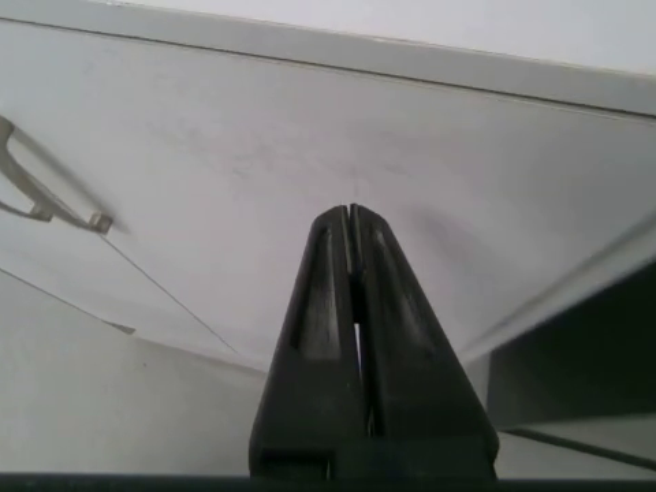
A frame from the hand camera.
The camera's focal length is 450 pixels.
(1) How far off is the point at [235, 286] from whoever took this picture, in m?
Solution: 0.360 metres
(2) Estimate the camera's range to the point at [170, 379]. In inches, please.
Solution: 37.7 inches
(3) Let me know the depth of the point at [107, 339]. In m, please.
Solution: 0.990 metres
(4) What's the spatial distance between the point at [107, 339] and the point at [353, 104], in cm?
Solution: 101.7 centimetres
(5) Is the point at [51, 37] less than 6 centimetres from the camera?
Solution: no
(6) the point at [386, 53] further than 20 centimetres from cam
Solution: no
